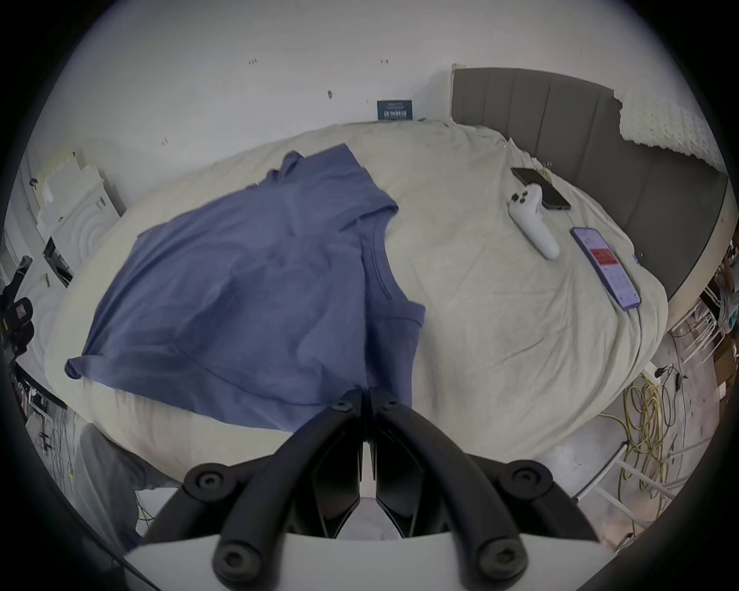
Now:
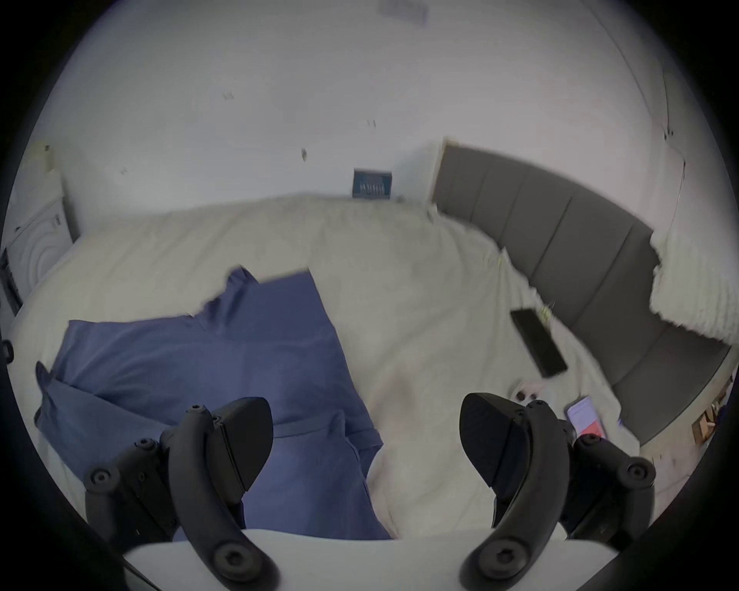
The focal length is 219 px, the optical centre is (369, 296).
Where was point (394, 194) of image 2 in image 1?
[416, 117]
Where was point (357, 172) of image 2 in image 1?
[380, 102]
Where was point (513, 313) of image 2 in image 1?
[514, 169]
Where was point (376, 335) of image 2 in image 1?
[395, 171]
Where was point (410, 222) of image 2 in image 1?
[428, 128]
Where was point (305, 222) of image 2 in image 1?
[339, 136]
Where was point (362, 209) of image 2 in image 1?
[387, 126]
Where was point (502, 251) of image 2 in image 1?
[509, 140]
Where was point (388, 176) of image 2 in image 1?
[408, 102]
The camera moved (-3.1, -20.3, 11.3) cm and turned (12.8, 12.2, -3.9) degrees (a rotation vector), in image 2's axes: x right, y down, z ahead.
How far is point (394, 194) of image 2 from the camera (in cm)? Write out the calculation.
Same point in image 1: (416, 117)
Lens distortion: too large to triangulate
Estimated depth ≈ 96.7 cm
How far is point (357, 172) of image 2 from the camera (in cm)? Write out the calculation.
Same point in image 1: (380, 102)
Lens distortion: too large to triangulate
Estimated depth ≈ 86.7 cm
